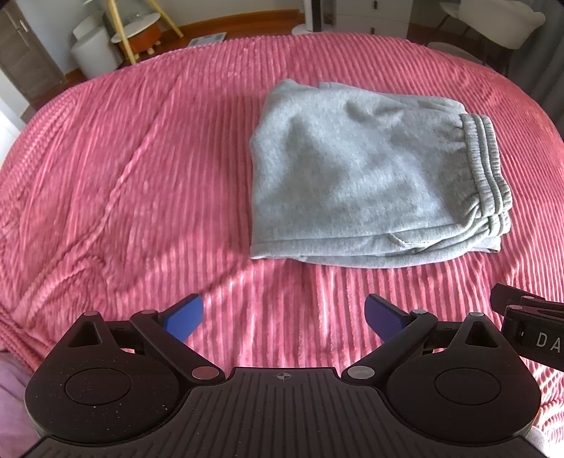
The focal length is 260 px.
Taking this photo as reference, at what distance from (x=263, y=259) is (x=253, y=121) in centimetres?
21.3

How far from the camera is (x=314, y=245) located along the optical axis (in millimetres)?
250

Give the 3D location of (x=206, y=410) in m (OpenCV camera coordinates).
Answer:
(-0.017, 0.040, 0.047)

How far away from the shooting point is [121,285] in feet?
1.013

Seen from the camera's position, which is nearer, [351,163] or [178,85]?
[351,163]

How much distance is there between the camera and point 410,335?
77 mm

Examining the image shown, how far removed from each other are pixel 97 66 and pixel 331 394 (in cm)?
219.7

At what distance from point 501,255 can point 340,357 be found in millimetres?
256

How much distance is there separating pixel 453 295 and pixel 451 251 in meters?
0.057

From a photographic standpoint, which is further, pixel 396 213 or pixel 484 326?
pixel 396 213

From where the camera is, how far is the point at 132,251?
32.5 cm

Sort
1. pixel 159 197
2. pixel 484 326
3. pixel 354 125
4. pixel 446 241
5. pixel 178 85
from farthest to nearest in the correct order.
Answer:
pixel 178 85 > pixel 159 197 > pixel 354 125 > pixel 446 241 > pixel 484 326

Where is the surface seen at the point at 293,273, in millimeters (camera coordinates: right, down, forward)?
(10, 47, 294)

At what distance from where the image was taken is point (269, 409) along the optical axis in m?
0.049

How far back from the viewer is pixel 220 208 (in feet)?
1.093

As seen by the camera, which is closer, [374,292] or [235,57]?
[374,292]

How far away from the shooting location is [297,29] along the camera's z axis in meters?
1.083

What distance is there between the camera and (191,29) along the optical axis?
1.329 meters

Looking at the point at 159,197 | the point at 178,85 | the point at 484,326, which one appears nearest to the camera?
the point at 484,326

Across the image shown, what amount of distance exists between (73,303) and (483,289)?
0.590 meters

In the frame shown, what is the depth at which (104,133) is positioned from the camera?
0.422 meters

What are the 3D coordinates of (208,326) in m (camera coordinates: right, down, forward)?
(-0.088, 0.109, 0.281)

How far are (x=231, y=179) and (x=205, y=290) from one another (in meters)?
0.150
